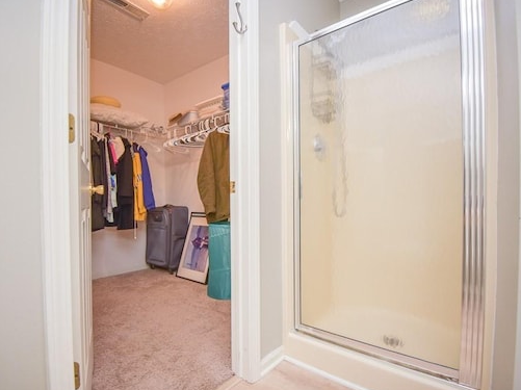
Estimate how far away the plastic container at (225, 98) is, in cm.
218.8
